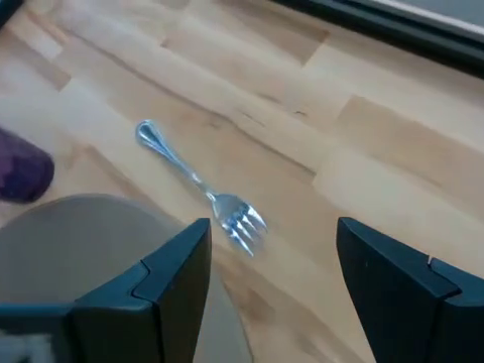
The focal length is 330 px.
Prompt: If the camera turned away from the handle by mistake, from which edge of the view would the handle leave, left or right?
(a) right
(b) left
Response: b

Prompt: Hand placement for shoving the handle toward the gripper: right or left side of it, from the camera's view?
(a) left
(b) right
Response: a

